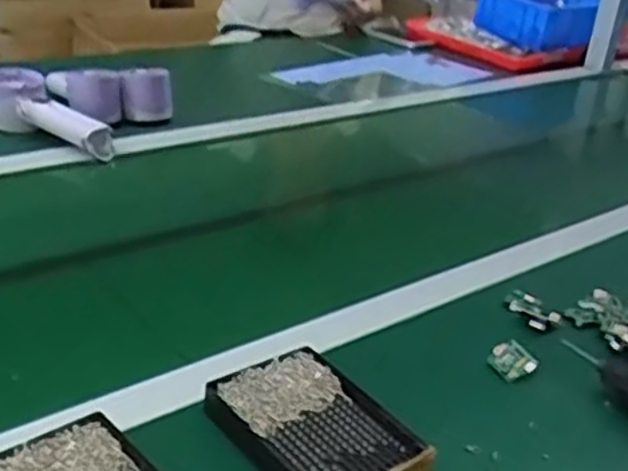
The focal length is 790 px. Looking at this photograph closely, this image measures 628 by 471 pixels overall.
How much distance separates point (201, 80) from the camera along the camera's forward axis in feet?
5.941

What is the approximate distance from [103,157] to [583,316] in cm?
57.0

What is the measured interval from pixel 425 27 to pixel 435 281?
110.9cm

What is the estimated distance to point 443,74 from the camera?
5.061 ft

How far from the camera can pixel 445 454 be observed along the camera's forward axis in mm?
533

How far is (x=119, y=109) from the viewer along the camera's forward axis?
1.053m

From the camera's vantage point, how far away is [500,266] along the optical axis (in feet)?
2.599

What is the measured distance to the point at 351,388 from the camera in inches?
21.89

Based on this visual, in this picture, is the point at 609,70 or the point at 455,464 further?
the point at 609,70

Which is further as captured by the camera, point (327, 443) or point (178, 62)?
point (178, 62)

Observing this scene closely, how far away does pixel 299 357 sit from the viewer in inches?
22.76

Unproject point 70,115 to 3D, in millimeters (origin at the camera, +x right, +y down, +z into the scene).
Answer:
(-286, -141, 957)

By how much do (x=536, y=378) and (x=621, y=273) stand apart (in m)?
0.298

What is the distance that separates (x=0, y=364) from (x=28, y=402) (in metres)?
0.035

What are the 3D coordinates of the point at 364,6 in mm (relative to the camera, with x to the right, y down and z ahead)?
(104, -465, 1618)

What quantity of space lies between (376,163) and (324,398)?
2.337 ft

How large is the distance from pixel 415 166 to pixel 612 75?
26.54 inches

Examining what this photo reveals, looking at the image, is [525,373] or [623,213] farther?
[623,213]

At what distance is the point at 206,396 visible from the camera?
54.7 cm

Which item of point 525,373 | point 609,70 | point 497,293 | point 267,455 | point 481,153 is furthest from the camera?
point 609,70

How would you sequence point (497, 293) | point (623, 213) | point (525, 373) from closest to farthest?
point (525, 373) < point (497, 293) < point (623, 213)

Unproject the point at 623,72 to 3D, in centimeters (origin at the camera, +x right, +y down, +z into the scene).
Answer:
(66.9, -35.2, 169.2)

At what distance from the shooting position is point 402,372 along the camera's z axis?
590mm
